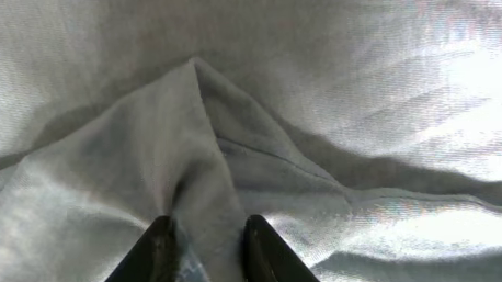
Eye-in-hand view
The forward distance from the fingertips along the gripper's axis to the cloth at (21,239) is 1.8 cm.
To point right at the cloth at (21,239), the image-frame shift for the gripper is down.
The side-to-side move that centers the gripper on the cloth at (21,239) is 6.4 cm to the left.
